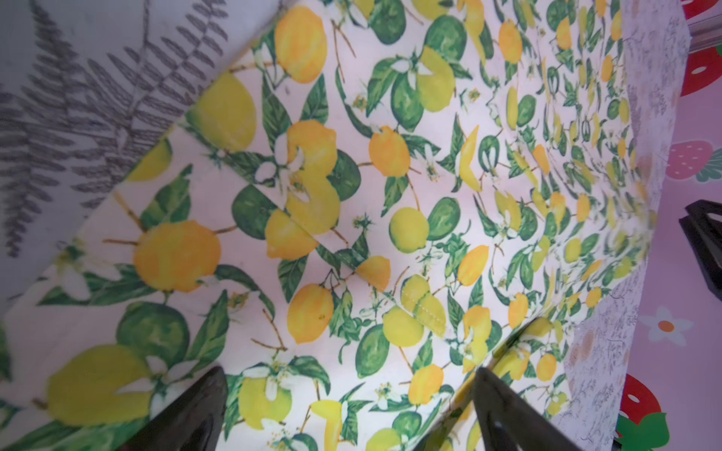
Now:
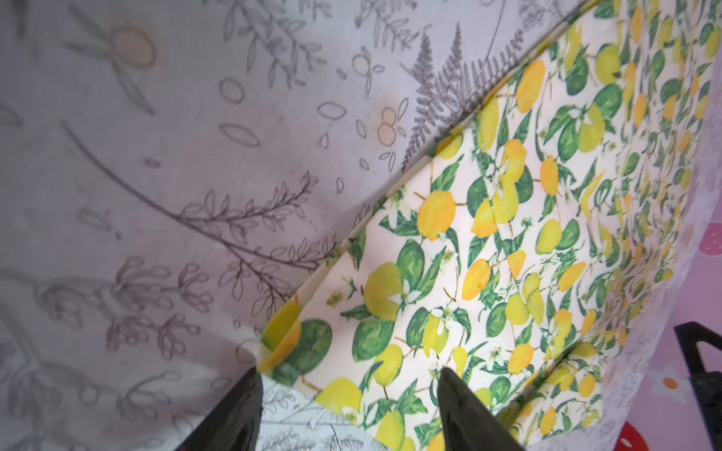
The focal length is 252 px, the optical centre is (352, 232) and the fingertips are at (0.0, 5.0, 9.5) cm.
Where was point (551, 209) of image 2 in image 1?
[400, 195]
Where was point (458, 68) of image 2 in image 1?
[76, 71]
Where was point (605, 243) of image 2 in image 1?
[507, 214]
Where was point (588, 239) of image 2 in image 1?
[477, 216]
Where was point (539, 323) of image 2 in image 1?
[442, 334]
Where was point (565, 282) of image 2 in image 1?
[468, 274]
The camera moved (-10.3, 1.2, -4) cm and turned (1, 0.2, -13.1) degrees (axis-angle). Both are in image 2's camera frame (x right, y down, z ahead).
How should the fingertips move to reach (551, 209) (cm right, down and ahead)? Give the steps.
In image 1: (400, 195)
Lens distortion: small
Without the rotation = (400, 195) rotated by (-1, -0.2, 13.1) degrees = (406, 211)
Shift in x = 406 - 551 = -145 px
Pixels from centre = 406 - 352 = 54 px
Depth = (focal length * move right - pixels from centre * move ahead) / shift = (252 * (-10.3) - 54 * (-4)) / (-145) = (-2595.6 - (-216)) / (-145) = -2379.6 / (-145) = 16.4 cm
Right of the camera = (x - centre x) * depth / focal length = (551 - 352) * 16.4 / 252 = 13.0 cm
Down from the camera = (y - centre y) * depth / focal length = (209 - 232) * 16.4 / 252 = -1.5 cm
From the fingertips = (right, down, depth) - fingertips = (13.0, -1.5, 16.4) - (0.0, 5.0, 9.5) = (13.0, -6.5, 6.9) cm
Would closing now pinch that exact spot? no
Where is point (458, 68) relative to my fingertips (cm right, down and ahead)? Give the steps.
In image 1: (76, 71)
Lens distortion: small
Without the rotation = (76, 71) rotated by (-1, -0.2, 13.1) degrees = (121, 19)
Shift in x = 121 - 458 = -337 px
Pixels from centre = 121 - 352 = -231 px
Depth = (focal length * move right - pixels from centre * move ahead) / shift = (252 * (-10.3) - (-231) * (-4)) / (-337) = (-2595.6 - 924) / (-337) = -3519.6 / (-337) = 10.4 cm
Right of the camera: about 4.4 cm
Down from the camera: about -6.4 cm
From the fingertips = (right, down, depth) - fingertips = (4.4, -6.4, 10.4) - (0.0, 5.0, 9.5) = (4.4, -11.4, 0.9) cm
Would closing now pinch that exact spot? no
